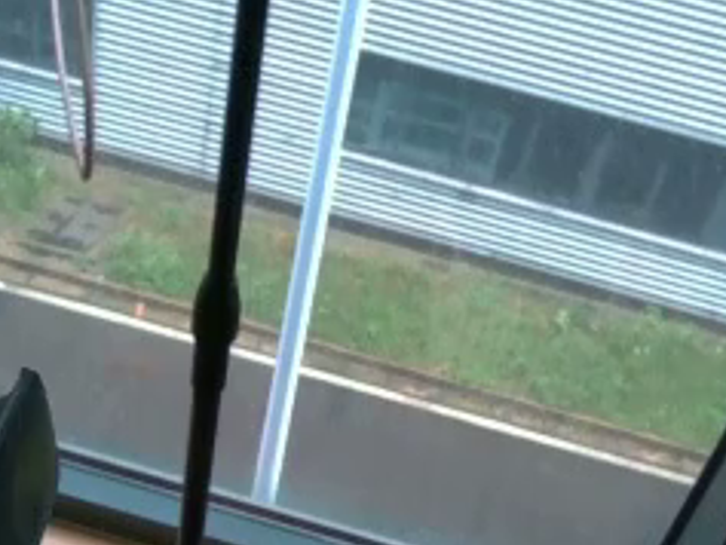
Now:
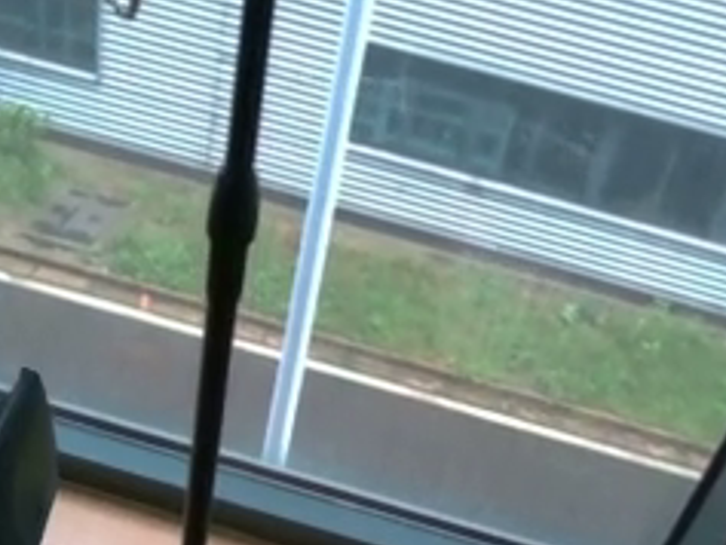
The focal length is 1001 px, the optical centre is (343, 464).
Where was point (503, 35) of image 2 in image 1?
[498, 43]
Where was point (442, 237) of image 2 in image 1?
[436, 243]
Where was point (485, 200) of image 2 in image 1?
[478, 206]
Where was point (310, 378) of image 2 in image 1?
[305, 385]
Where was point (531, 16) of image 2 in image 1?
[526, 25]
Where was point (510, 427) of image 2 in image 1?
[503, 433]
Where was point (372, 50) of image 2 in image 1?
[365, 58]
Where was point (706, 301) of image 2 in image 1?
[699, 307]
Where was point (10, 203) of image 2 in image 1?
[5, 211]
